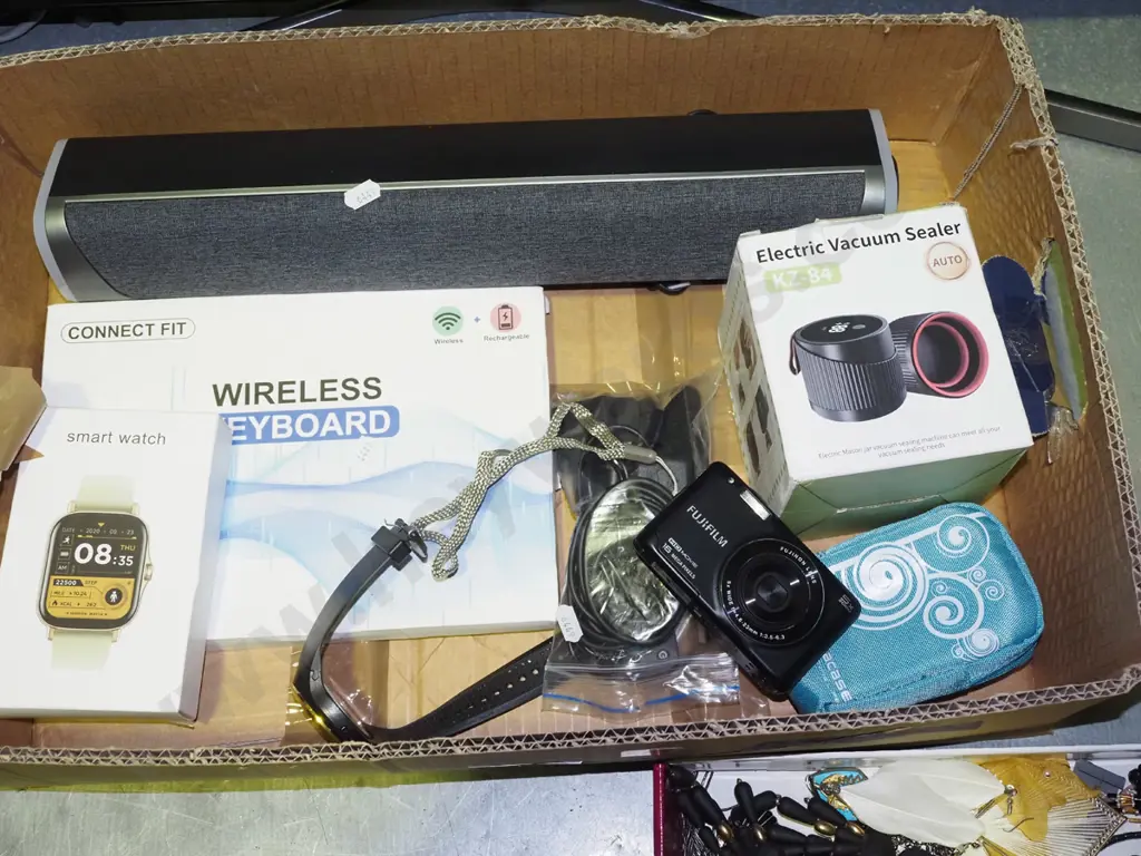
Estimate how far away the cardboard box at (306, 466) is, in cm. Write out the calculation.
Edges: (47, 402), (549, 402)
Actual size ~ 25.4 cm
Size in pixels = 549 - 47 = 502 px
Focal length ~ 1380 px
Depth = focal length * actual size / size in pixels = 1380 * 25.4 / 502 = 69.8 cm
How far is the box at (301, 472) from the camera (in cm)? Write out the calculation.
Edges: (48, 404), (551, 404)
Actual size ~ 25.4 cm
Size in pixels = 551 - 48 = 503 px
Depth = focal length * actual size / size in pixels = 1380 * 25.4 / 503 = 69.7 cm
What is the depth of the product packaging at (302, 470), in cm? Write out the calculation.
Edges: (48, 406), (549, 406)
Actual size ~ 25.3 cm
Size in pixels = 549 - 48 = 501 px
Depth = focal length * actual size / size in pixels = 1380 * 25.3 / 501 = 69.7 cm
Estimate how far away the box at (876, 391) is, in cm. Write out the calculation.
Edges: (821, 220), (892, 521)
Actual size ~ 15.1 cm
Size in pixels = sqrt((892 - 821)**2 + (521 - 220)**2) = 309 px
Depth = focal length * actual size / size in pixels = 1380 * 15.1 / 309 = 67.4 cm
